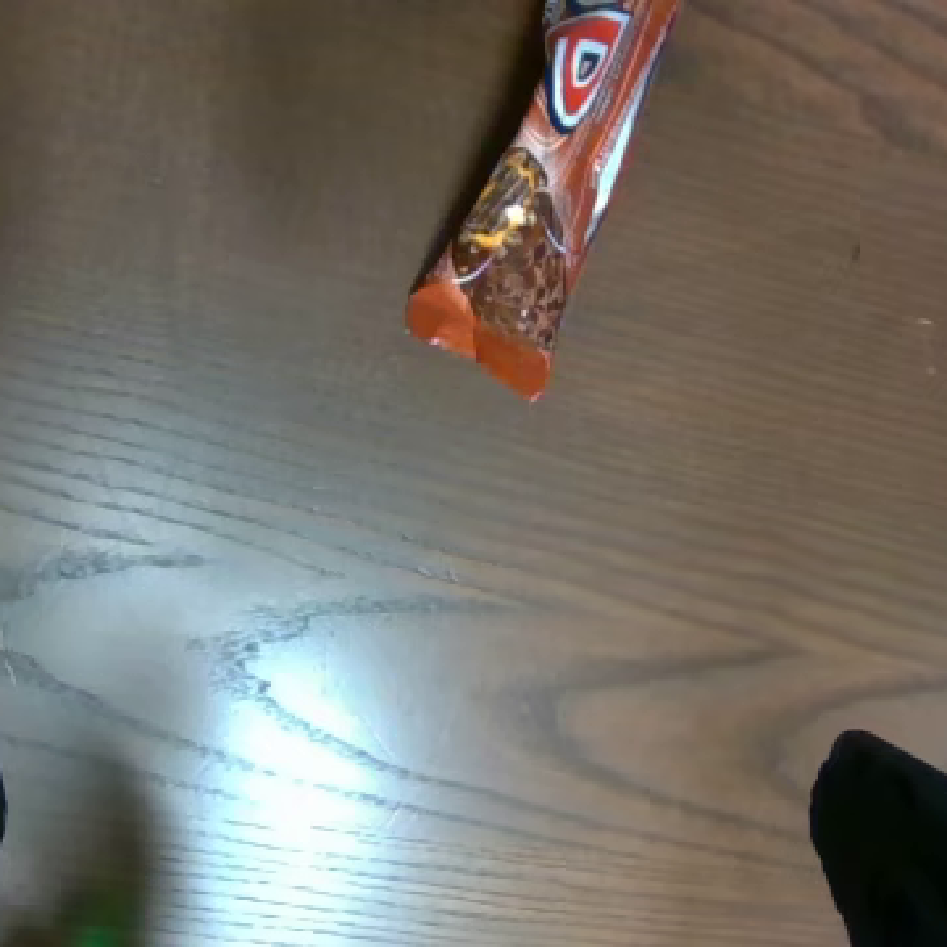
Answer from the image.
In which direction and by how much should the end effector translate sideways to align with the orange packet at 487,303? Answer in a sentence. That's 25 millimeters right.
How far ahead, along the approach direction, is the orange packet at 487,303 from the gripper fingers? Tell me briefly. Approx. 179 millimeters.
